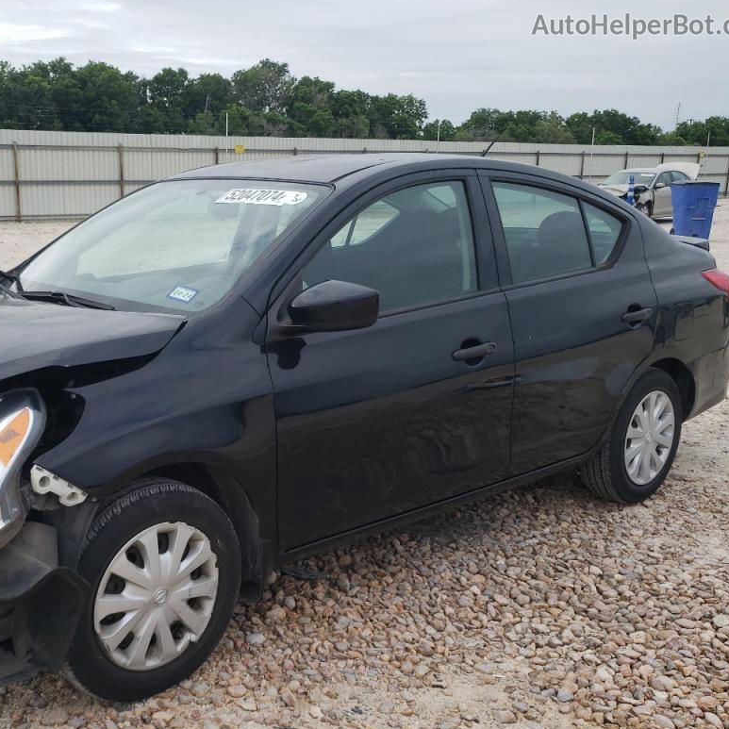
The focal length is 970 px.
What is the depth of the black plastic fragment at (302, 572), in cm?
421.9
